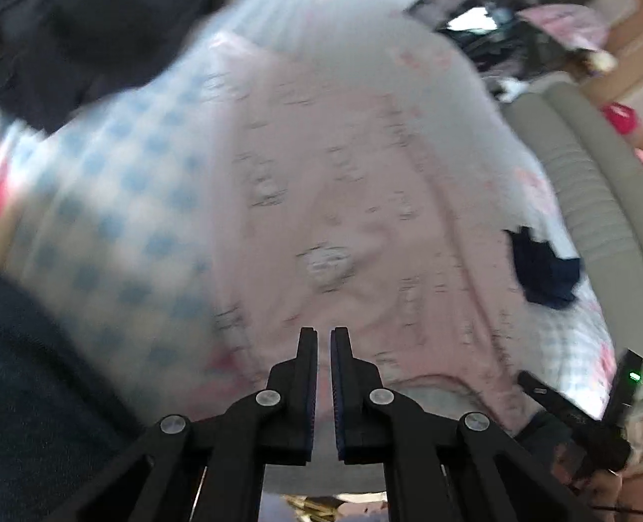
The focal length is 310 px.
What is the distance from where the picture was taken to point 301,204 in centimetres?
23.9

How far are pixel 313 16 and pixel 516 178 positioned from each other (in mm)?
636

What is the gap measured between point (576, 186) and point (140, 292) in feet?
4.215

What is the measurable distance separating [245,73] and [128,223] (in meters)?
0.219

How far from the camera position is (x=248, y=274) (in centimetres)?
19.1

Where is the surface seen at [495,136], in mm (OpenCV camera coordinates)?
(525, -374, 769)

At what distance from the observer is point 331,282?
0.734 feet

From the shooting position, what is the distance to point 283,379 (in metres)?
0.086

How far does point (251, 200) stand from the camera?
216 mm

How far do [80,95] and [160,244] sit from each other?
0.139 m

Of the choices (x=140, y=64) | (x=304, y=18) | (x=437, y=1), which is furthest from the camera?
(x=437, y=1)

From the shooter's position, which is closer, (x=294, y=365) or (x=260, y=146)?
(x=294, y=365)

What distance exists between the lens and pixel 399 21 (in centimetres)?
77.4

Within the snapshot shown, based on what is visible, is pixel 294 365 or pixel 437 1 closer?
pixel 294 365

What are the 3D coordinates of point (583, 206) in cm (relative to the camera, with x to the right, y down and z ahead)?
(93.3, -19.1, 79.6)

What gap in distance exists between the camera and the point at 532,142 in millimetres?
1041

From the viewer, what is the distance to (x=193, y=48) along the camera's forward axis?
24.8 cm

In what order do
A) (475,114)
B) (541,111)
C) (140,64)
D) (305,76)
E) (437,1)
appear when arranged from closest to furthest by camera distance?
(140,64) < (305,76) < (475,114) < (541,111) < (437,1)

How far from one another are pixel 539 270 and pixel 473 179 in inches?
8.54

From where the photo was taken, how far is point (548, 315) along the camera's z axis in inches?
17.99

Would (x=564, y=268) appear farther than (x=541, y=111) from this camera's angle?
No

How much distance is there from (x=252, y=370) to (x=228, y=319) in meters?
0.033

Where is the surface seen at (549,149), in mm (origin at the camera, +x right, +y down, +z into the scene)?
(948, -460, 969)
